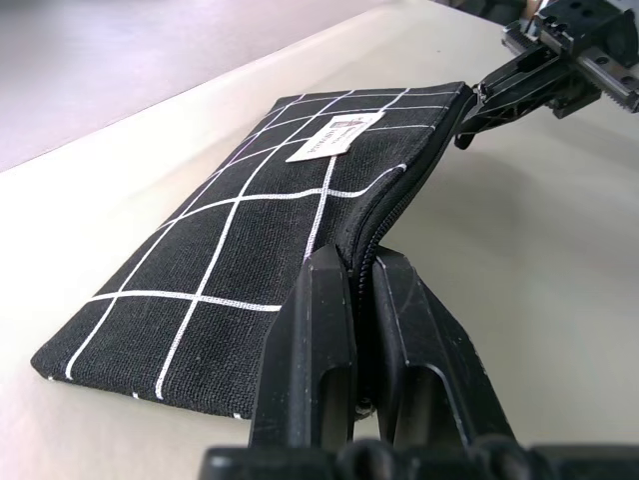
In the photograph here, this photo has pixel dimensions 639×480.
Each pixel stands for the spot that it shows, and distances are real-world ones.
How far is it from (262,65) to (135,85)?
104 millimetres

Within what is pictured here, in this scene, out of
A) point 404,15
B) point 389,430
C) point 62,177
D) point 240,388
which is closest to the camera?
point 389,430

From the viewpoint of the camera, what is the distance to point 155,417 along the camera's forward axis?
0.125 metres

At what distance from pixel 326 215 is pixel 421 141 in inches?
1.68

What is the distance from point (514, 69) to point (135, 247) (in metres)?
0.222

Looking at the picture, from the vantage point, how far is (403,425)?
63mm

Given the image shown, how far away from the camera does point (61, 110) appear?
230 millimetres

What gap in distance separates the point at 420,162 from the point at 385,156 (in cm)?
1.5

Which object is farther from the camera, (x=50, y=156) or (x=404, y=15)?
(x=404, y=15)

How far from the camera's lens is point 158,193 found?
202 millimetres

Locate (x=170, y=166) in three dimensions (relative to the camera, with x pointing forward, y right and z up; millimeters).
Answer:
(218, -83, 42)

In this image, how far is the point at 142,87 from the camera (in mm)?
263

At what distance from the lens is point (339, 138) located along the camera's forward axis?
161mm

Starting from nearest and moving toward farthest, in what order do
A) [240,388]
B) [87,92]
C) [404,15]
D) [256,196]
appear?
1. [240,388]
2. [256,196]
3. [87,92]
4. [404,15]

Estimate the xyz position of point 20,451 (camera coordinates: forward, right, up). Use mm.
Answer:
(116, -90, -63)

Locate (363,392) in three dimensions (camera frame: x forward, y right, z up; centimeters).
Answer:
(7.1, 0.8, -2.7)

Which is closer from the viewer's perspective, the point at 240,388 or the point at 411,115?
the point at 240,388

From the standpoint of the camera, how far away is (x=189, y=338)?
0.118 m

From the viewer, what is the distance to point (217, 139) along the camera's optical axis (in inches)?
9.53

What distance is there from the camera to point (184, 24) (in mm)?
345

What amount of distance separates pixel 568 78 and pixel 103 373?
256 mm

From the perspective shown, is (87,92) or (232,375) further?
(87,92)
